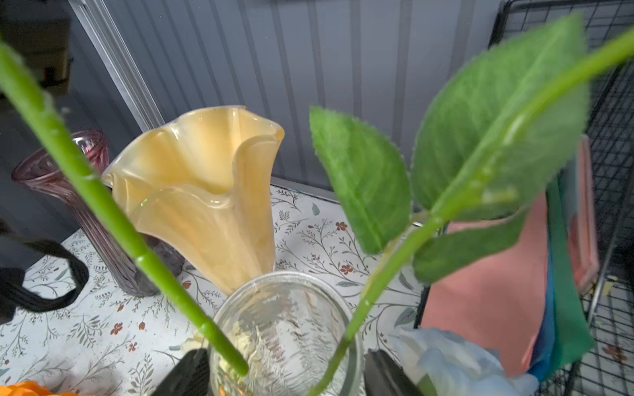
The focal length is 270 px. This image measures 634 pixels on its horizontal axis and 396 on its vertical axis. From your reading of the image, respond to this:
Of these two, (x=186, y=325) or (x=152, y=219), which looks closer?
(x=152, y=219)

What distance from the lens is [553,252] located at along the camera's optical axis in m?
0.243

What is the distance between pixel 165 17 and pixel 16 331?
52.5 cm

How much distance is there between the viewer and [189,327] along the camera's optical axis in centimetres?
33.7

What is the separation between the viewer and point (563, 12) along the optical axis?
0.246m

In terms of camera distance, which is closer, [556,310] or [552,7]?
[556,310]

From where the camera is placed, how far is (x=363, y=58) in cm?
34.4

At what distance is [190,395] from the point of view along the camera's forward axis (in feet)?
0.254

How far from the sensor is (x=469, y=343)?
0.178 metres

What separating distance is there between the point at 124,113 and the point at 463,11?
68.8 cm

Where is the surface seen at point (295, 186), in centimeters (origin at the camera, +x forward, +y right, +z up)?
(53.0, -4.6, 2.0)

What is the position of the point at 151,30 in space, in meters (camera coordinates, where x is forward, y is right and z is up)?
(0.482, -0.308, 0.290)

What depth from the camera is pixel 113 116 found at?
59.1 centimetres

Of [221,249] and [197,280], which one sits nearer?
[221,249]

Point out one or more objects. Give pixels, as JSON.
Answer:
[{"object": "clear glass vase", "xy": [290, 327]}, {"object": "cream wavy vase", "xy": [203, 182]}, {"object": "purple ribbed vase", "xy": [35, 173]}]

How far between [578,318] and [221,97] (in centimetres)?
52.9

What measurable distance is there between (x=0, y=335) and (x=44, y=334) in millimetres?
84

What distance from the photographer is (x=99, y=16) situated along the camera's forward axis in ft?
1.662
